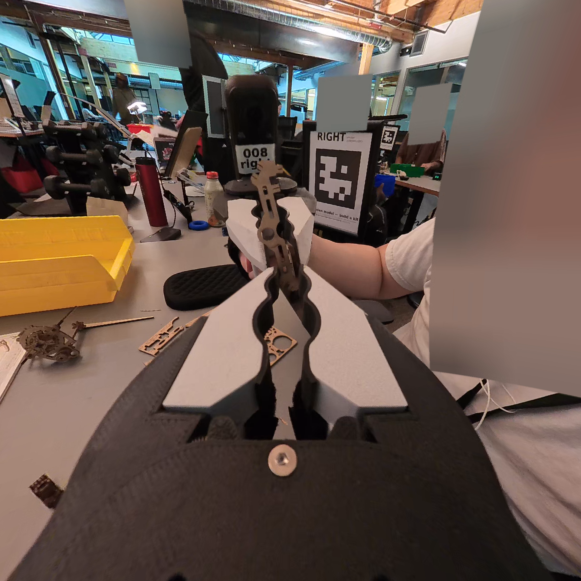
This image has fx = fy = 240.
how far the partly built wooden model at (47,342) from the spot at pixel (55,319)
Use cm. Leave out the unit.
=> 11.9
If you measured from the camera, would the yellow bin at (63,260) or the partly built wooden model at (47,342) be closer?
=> partly built wooden model
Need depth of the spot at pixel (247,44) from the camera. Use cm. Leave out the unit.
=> 476.6
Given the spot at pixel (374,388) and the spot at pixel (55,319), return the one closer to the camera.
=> spot at pixel (374,388)
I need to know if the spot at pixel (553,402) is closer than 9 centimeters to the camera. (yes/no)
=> No
